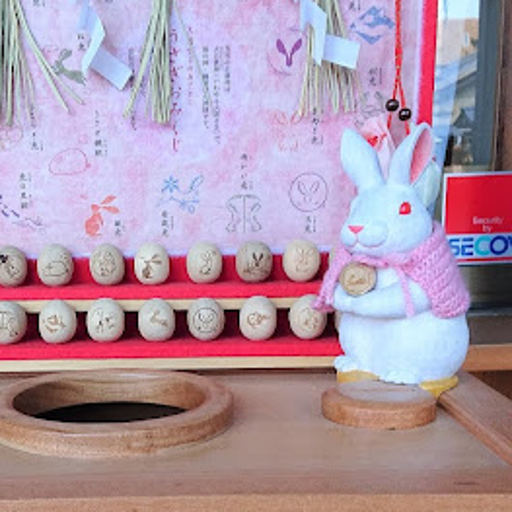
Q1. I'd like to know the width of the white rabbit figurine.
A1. Maybe 9.3 cm.

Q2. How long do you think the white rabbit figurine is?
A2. Estimated 16.6 cm.

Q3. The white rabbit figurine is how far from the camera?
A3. Depth: 77.9 cm.

